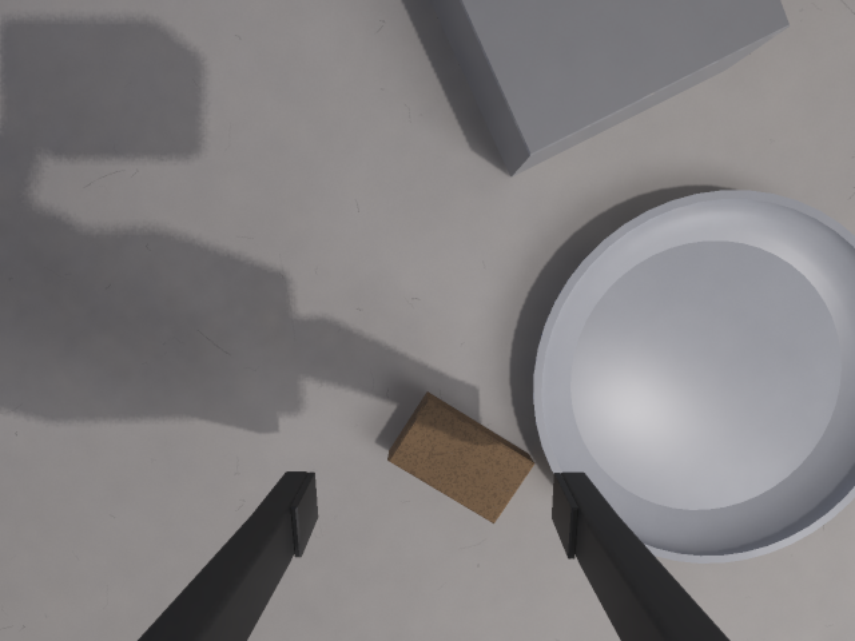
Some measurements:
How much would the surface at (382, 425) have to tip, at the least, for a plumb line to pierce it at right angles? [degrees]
about 0 deg

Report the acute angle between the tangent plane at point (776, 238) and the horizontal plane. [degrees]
about 20 deg

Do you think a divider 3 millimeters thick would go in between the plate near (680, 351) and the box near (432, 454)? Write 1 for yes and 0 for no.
1

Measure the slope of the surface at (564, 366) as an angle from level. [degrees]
about 18 deg

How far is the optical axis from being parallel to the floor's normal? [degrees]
about 6 deg

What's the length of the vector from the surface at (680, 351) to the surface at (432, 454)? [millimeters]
about 110 millimeters

